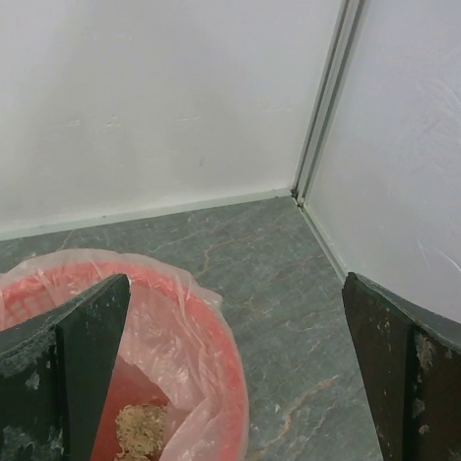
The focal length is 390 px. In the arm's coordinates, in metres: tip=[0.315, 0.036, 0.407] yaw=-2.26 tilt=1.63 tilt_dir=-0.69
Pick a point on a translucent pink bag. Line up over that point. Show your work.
Translucent pink bag: at (178, 360)
Spot straight below the gripper: (217, 427)
Error right in the picture ≈ -0.037 m
Error up in the picture ≈ 0.077 m
Picture right, in the arm's axes = (cos(yaw), sin(yaw)) = (cos(-2.26), sin(-2.26)) = (-0.636, -0.772)
Picture up, in the arm's axes = (-sin(yaw), cos(yaw)) = (0.772, -0.636)
Move = error right * picture right + error up * picture up = -0.037 * (-0.636, -0.772) + 0.077 * (0.772, -0.636) = (0.083, -0.020) m
Goal = tip + move = (0.315, 0.036) + (0.083, -0.020) = (0.398, 0.016) m
Length of the move = sqrt(0.083^2 + (-0.020)^2) = 0.085 m
Lined up to begin with (within 0.02 m)? 0.085 >= 0.02, so no
